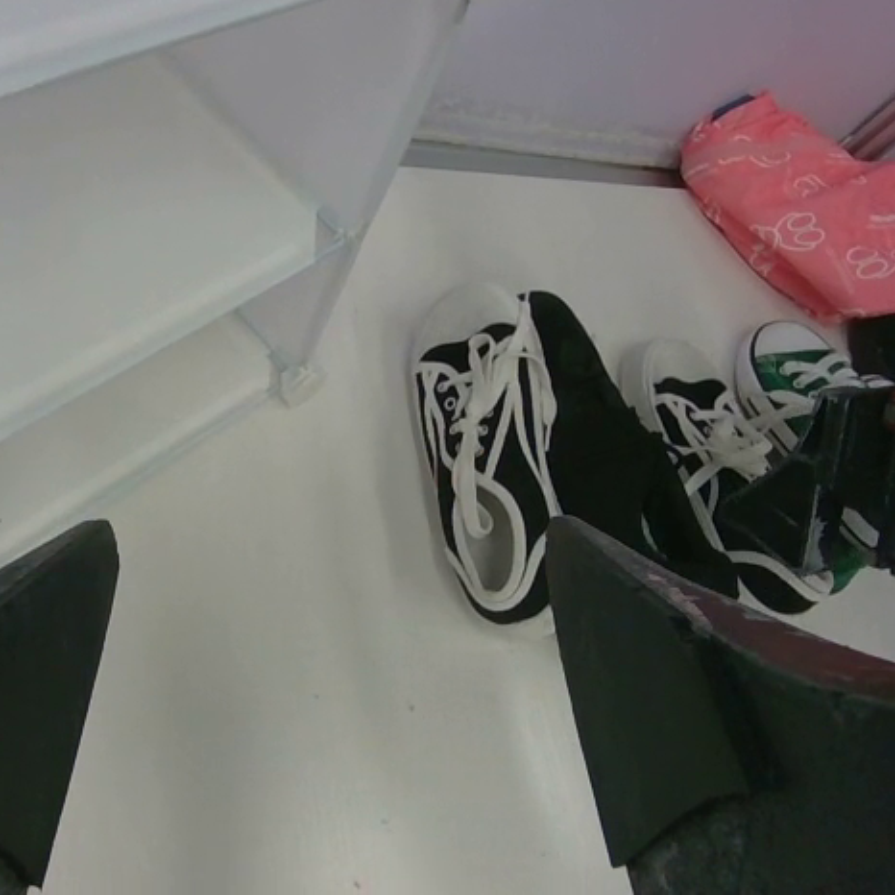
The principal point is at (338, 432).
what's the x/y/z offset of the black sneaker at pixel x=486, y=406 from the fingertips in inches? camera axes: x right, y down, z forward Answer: 3.8, -1.4, 13.0
